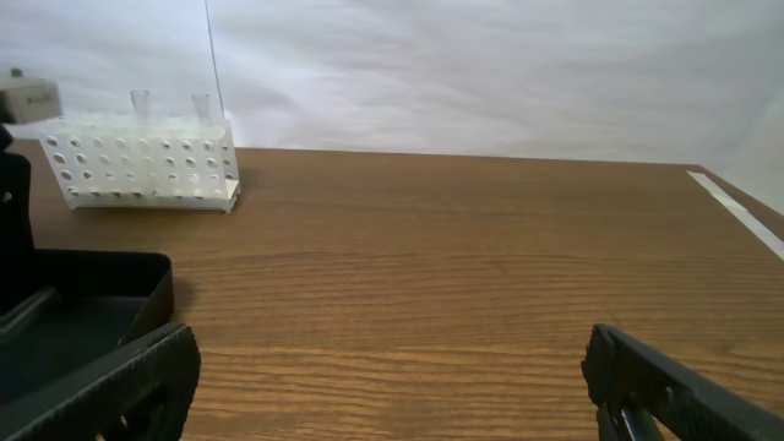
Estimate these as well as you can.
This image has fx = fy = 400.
### Suppose a robot must pull the tray at (123,265), not push it, so it lines up with the image centre. Which side of the tray at (123,265) should the gripper hold, left or right?
right

### Which side of centre, right or left, is the only one the part of the rack at (140,165) is present in?
left

